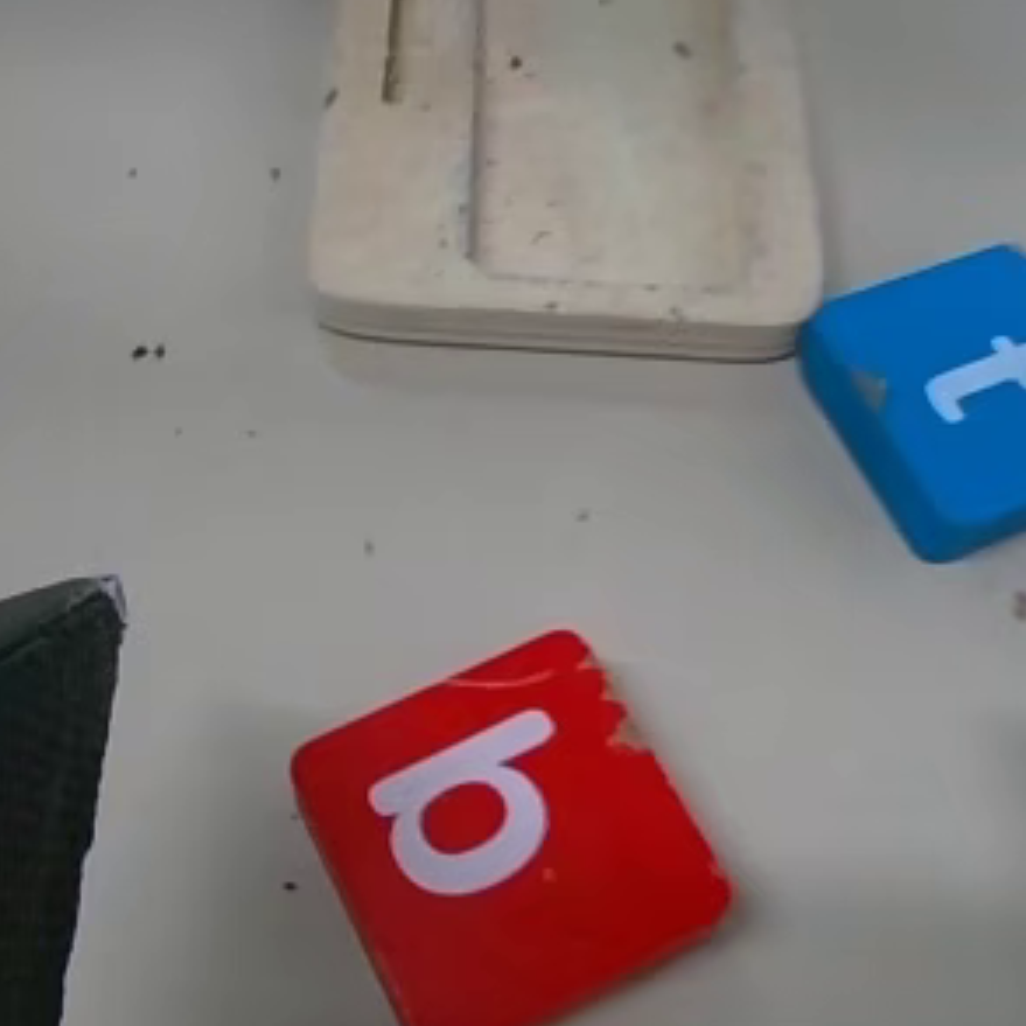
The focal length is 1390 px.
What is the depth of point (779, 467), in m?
0.145
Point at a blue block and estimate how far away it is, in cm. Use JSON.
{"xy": [989, 414], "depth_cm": 14.3}
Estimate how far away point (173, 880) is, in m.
0.117
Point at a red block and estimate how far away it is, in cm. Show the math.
Location: (523, 863)
Opposite edges: (432, 688), (587, 998)
Apparent size = √((587 − 432)² + (998 − 688)²) = 347 px
Real size ≈ 3.0 cm
Depth = focal length × real size ÷ apparent size = 1390 × 3.0 ÷ 347 = 12.0 cm
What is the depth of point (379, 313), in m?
0.151
